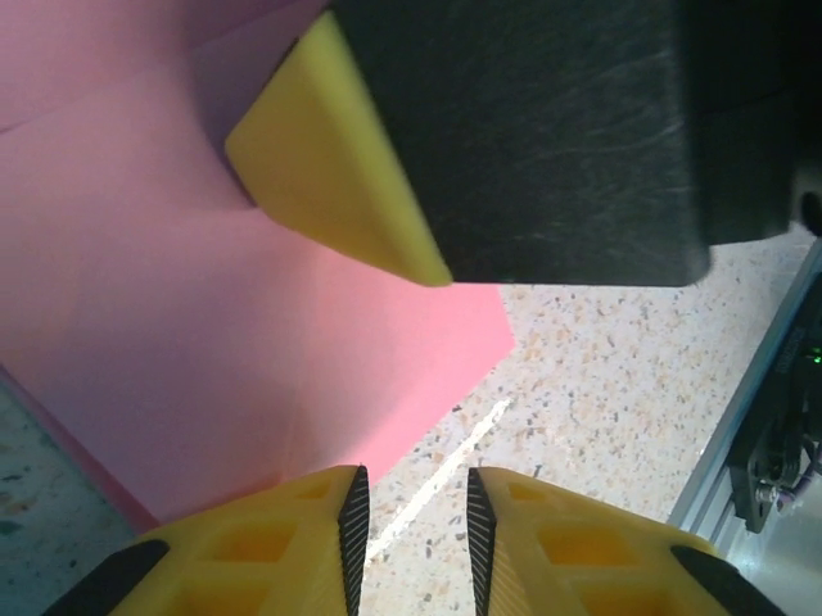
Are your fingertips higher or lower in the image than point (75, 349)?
lower
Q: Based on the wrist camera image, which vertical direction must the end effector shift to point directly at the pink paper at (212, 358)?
up
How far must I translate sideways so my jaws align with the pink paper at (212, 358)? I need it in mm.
left: 36
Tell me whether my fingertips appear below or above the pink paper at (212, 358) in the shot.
below
